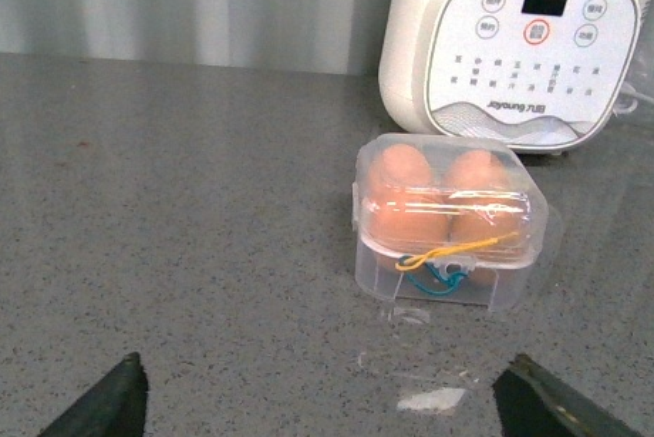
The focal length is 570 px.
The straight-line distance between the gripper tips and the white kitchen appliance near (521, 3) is 42 centimetres.
